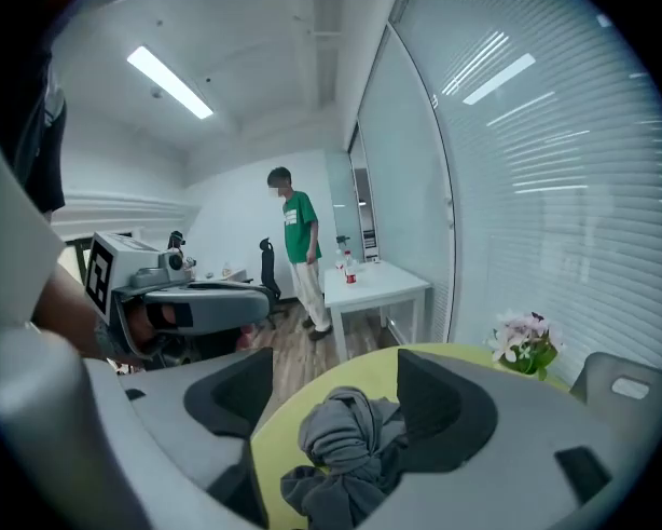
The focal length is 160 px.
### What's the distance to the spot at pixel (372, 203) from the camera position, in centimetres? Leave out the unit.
161.4

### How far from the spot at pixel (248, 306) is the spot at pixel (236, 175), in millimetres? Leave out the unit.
3163

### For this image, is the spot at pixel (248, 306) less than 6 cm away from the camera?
Nope

